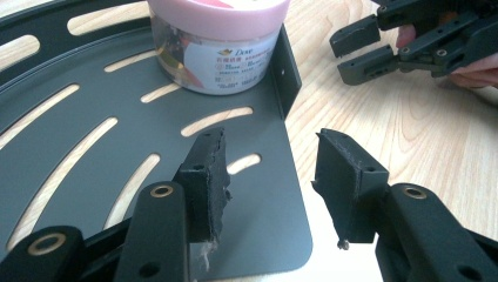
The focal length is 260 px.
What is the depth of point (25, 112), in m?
0.159
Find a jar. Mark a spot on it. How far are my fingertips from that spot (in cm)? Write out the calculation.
Where the fingertips would meet: pixel (270, 158), depth ≈ 11.4 cm
Jar: pixel (215, 34), depth ≈ 14.7 cm
Forward = object depth − fingertip depth = 14.7 − 11.4 = 3.3 cm
Right of the fingertips ≈ -2.9 cm
Down from the fingertips ≈ -6.9 cm
Total distance = √(forward² + right² + down²) = √(3.3² + (-2.9)² + (-6.9)²) = 8.2 cm
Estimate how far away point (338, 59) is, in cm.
25.1
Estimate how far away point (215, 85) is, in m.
0.183
